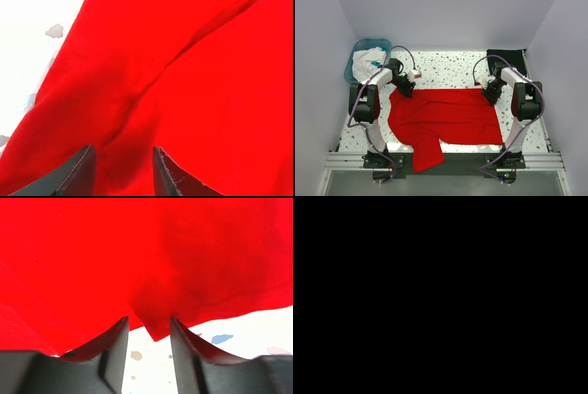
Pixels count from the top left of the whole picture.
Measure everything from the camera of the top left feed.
How far should the hand move laterally to line up with the red cloth at (184, 81)?
[1] right by 40 mm [2] left by 40 mm
[1]
How far to go forward till I'm level with the red cloth at (184, 81)?
[1] 45 mm [2] 76 mm [3] 27 mm
[1]
